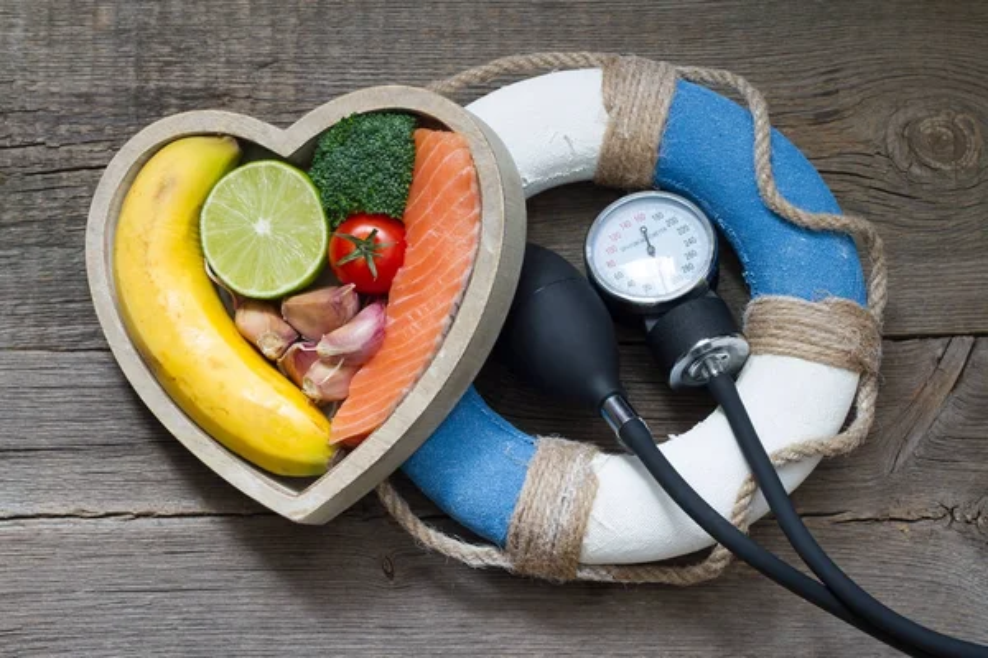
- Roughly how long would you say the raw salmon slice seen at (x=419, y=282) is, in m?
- ~0.125 meters.
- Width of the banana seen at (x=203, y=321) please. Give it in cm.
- ~3.7 centimeters.
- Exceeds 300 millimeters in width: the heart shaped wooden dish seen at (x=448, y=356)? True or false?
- False.
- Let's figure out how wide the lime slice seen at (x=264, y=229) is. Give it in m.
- ~0.048 meters.
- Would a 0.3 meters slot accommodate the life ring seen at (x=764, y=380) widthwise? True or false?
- True.
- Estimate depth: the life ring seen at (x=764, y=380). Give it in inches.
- ~27.4 inches.
